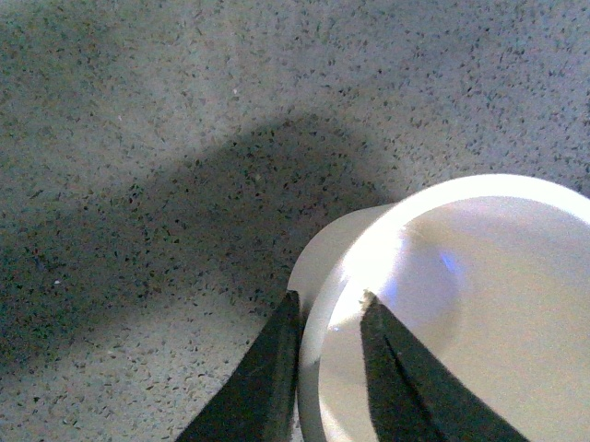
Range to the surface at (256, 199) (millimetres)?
166 millimetres
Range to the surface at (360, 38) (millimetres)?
174 millimetres
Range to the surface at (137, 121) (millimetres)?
157 millimetres
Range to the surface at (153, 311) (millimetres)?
158 millimetres
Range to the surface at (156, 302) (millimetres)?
158 millimetres
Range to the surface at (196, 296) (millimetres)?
161 millimetres
